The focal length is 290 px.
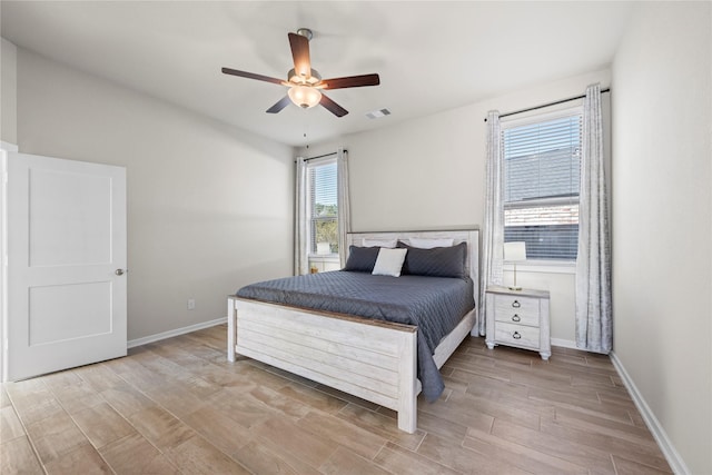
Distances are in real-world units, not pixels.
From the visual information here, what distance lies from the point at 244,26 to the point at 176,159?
2041mm

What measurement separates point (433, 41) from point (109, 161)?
11.4 feet

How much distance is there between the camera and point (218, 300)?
4.08 metres

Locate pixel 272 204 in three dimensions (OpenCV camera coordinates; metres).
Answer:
(-1.43, -0.57, 4.91)

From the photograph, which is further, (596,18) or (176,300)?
(176,300)

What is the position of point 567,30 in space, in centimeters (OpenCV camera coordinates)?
(174, -170, 236)

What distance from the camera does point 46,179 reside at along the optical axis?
254 cm

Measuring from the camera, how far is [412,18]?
7.29ft

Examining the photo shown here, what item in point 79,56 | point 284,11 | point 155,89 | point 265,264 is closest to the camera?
point 284,11

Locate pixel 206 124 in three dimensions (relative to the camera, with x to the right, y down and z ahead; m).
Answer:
(-2.05, -1.55, 3.94)

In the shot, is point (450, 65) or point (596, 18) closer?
point (596, 18)

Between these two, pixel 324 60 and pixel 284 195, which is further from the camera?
pixel 284 195

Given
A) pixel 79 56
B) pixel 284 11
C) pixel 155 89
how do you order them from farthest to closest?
pixel 155 89 → pixel 79 56 → pixel 284 11

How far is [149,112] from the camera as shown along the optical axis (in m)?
3.39

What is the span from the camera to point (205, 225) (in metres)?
3.94

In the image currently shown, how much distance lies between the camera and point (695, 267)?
1.29 metres

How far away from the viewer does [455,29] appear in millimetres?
2348

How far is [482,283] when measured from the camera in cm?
351

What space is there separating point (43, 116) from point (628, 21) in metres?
5.07

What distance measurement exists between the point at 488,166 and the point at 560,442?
2720 millimetres

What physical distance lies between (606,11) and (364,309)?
2.87 meters

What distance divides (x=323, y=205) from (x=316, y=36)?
2.99 m

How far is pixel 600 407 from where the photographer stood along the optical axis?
6.47ft
